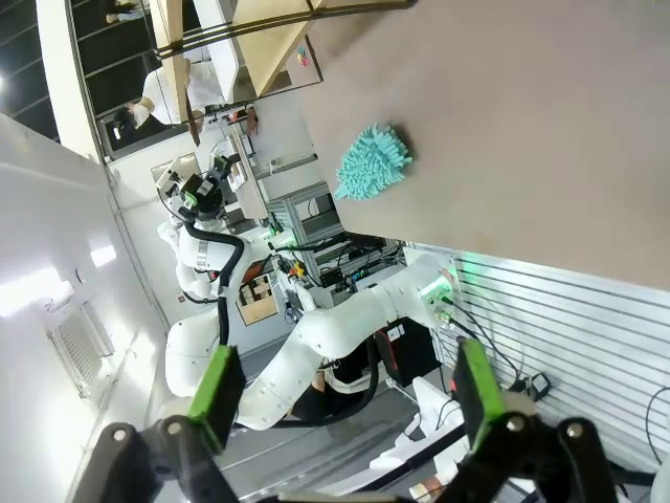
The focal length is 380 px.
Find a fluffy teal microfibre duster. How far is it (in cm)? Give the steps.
Position in the image: (375, 161)
Edges: (349, 148), (387, 186)
Span in the image = sqrt((387 - 349)^2 + (186 - 148)^2) = 54 px
Real span ≈ 10.6 cm
Depth = focal length * real span / span in the image = 380 * 10.6 / 54 = 74.6 cm
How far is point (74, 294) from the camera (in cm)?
248.2
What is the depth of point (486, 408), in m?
0.096
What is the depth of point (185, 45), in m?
0.375
